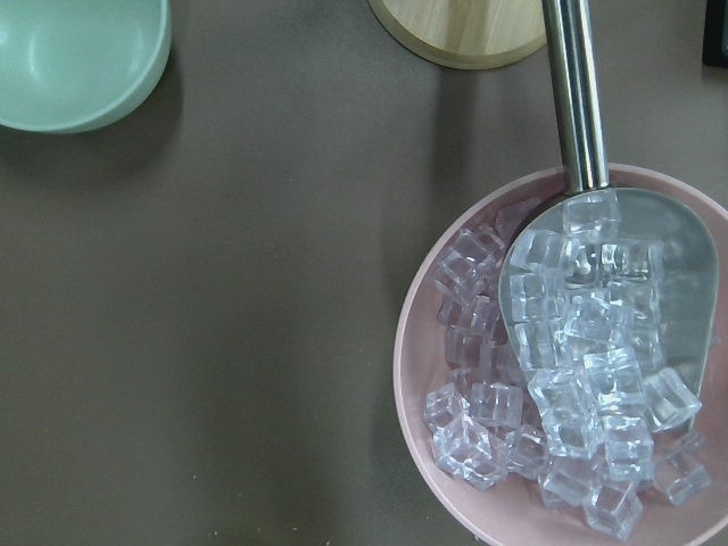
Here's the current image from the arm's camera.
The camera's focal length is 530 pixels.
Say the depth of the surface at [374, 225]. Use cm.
34.9

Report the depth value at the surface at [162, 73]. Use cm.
31.9

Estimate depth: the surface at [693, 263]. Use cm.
24.6

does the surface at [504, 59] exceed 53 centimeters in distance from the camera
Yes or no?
no

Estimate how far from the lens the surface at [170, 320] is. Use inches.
13.6

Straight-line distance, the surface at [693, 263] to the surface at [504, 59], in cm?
18.1

